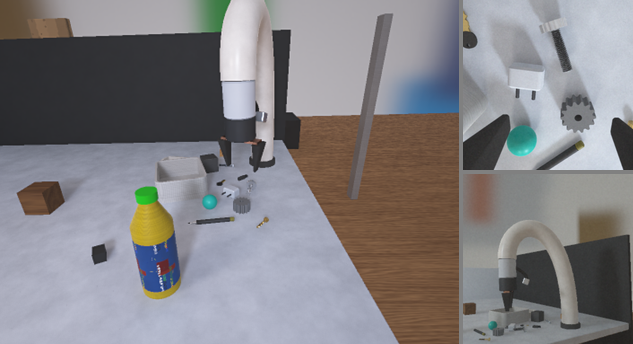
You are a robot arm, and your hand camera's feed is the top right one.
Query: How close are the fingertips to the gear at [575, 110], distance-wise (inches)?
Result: 3.0in
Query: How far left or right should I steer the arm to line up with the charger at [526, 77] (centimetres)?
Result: left 3.8cm
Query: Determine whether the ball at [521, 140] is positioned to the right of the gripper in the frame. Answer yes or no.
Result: no
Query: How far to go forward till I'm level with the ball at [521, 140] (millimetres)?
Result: 55mm
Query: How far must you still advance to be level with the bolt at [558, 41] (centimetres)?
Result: 7.4cm
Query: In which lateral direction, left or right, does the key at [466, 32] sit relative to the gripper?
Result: left
